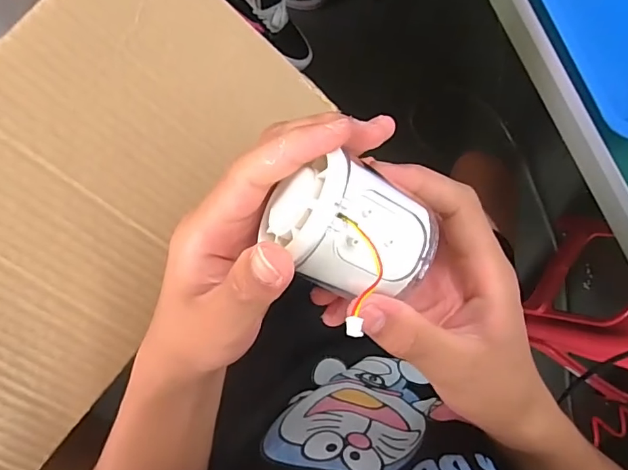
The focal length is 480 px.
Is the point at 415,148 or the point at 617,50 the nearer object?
the point at 617,50

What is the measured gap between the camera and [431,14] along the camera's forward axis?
1068 millimetres

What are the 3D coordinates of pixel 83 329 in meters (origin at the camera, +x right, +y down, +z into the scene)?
(-0.145, 0.059, 0.333)

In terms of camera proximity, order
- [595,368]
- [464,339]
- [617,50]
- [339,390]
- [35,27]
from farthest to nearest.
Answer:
[595,368] → [617,50] → [339,390] → [35,27] → [464,339]

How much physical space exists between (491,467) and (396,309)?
0.135 meters

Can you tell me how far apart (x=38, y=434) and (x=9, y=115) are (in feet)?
0.661

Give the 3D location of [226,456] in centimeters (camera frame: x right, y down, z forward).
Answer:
(-6.0, 15.8, 36.5)

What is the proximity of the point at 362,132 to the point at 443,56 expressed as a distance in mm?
1015

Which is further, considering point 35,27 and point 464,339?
point 35,27

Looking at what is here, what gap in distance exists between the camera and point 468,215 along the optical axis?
0.710ft

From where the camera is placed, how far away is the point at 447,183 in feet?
0.720

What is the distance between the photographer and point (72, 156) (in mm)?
314

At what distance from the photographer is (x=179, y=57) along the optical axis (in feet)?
1.039

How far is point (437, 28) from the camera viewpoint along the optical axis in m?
1.074

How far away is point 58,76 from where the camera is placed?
11.84 inches

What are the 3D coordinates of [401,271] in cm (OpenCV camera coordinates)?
(3.8, 1.5, 20.2)

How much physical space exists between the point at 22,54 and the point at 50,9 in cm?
3.1

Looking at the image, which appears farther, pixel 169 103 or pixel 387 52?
pixel 387 52

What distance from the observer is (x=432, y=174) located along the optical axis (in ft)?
0.722

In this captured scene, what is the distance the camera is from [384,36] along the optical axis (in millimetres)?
1154

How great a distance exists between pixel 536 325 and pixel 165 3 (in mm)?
1031

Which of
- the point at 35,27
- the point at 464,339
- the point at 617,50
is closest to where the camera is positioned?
the point at 464,339

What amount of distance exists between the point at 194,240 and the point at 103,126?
14.4 centimetres
